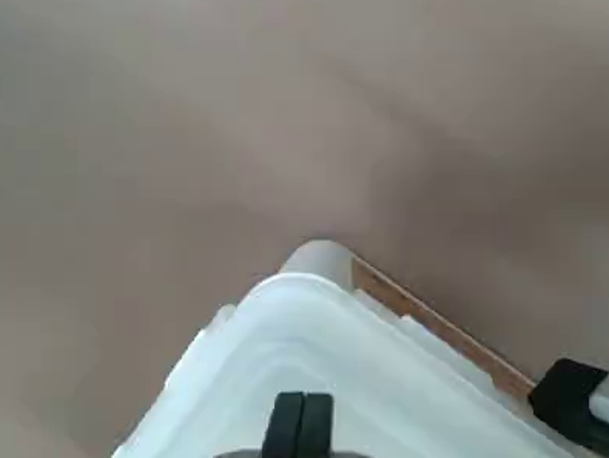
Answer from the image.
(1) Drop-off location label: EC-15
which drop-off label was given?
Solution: EC-15
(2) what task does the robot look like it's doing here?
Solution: The gripper is positioned over a white plastic object, but the exact task isn't clear from this frame.
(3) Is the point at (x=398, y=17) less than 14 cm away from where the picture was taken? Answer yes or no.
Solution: no
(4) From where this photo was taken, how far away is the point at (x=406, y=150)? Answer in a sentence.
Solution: The distance from the camera to the point at (x=406, y=150) comes out to 27.5 cm.
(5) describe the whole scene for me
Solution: A white plastic object with a rounded corner fills the lower middle, with dark gripper fingers in front of it at the bottom edge. A brown strip runs along its right side, and there's a black object with a pale part at the right edge. The rest is a plain, blurry beige-brown surface with soft shadows.
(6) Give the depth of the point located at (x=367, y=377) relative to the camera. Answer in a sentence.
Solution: Looking through the camera, the point located at (x=367, y=377) is about 16.3 cm away.
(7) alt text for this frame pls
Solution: Wrist camera view of a white, round-cornered plastic object against a blurry beige-brown background.
